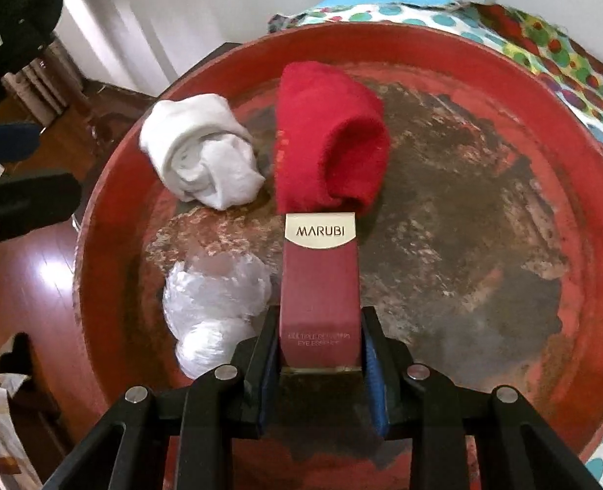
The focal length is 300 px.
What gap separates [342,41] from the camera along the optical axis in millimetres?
195

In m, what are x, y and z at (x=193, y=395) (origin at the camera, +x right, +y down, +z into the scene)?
(-0.028, 0.039, 0.068)

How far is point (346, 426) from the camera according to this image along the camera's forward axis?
0.11 m

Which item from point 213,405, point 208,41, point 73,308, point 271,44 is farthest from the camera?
point 208,41

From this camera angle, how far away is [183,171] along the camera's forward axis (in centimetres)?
15.0

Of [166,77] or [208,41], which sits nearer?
[208,41]

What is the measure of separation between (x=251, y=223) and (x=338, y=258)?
7.1 cm

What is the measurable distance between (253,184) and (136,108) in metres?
1.42

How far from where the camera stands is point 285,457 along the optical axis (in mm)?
112

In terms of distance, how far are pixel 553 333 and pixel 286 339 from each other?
5.22 inches

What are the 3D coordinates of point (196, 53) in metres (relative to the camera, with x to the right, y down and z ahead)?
(-0.291, -0.509, 0.657)

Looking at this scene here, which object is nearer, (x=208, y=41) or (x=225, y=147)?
(x=225, y=147)

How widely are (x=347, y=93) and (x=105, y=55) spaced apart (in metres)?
1.63

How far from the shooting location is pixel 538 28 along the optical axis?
169 mm

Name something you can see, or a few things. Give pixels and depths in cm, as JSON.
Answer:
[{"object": "red sock", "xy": [329, 146], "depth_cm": 10.9}, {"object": "Marubi carton", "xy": [320, 293], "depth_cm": 10.4}]

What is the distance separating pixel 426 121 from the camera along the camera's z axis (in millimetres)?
175

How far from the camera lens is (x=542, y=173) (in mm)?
144

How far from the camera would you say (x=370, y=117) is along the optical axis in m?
0.11
